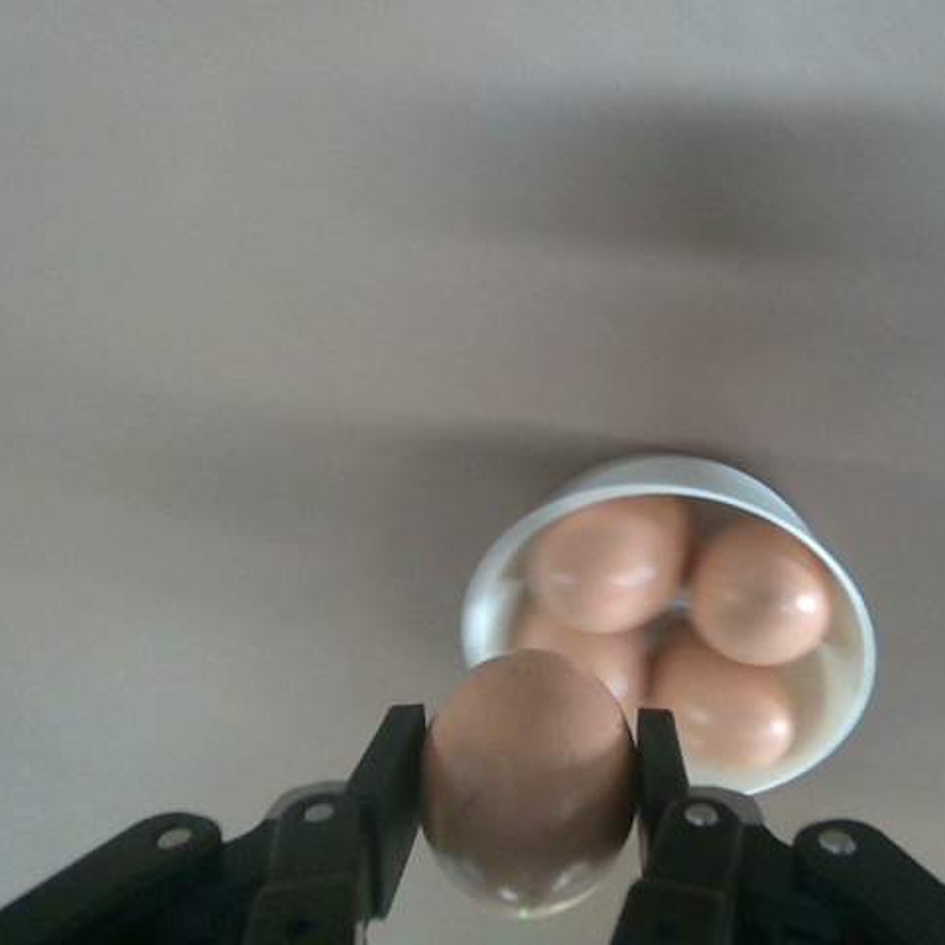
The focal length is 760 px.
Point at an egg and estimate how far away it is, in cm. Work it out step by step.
Location: (605, 566)
Opposite edges: (526, 564), (684, 564)
Apparent span = 684 - 526 = 158 px
True span ≈ 4.6 cm
Depth = focal length × true span / apparent span = 760 × 4.6 / 158 = 22.1 cm
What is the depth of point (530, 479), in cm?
25.9
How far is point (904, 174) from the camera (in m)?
0.201
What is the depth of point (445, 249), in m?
0.229
